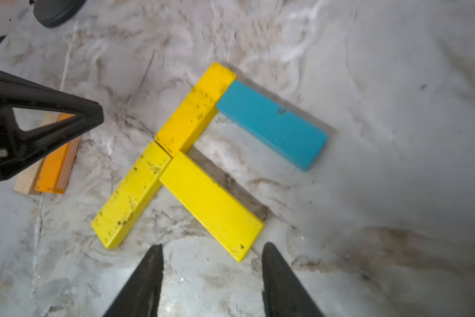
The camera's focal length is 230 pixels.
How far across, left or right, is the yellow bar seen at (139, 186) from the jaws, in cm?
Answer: Left by 6.6 cm
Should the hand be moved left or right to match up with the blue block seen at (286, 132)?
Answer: Right
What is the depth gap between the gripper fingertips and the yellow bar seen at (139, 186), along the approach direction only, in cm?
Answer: 9.5 cm
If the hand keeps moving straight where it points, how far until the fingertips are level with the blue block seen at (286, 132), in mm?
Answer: 91 mm
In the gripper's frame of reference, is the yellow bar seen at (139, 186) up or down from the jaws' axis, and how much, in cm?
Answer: Down by 4.6 cm
